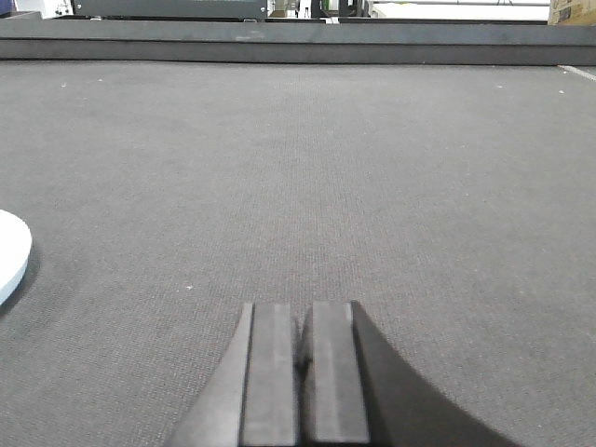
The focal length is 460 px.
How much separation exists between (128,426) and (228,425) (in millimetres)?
186

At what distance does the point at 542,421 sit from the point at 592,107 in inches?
23.49

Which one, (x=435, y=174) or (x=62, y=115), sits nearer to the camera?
(x=435, y=174)

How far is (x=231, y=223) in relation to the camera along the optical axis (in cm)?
40.1

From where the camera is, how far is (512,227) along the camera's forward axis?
1.296 feet

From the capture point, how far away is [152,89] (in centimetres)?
77.1

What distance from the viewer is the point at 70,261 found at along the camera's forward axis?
0.35 m

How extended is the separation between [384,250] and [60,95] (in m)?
0.63

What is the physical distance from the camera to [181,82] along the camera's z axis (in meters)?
0.81

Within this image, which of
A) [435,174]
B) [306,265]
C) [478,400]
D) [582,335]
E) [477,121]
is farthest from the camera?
[477,121]

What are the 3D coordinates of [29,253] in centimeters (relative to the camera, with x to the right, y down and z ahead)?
(-20.8, 3.5, 36.1)

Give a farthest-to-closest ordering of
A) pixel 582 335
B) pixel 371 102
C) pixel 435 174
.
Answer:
pixel 371 102
pixel 435 174
pixel 582 335

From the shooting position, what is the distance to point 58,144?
0.56m

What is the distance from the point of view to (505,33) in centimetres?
93.4

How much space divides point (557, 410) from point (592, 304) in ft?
0.29

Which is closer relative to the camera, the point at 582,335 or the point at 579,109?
the point at 582,335

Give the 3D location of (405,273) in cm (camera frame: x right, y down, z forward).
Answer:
(8.0, 4.8, 34.2)

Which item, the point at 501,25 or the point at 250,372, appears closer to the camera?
the point at 250,372

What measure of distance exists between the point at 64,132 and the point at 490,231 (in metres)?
0.52

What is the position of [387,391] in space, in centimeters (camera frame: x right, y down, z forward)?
(1.6, 3.2, 8.1)

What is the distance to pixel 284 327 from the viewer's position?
0.10 m

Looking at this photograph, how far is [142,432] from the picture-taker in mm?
232

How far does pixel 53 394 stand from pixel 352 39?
2.766 ft
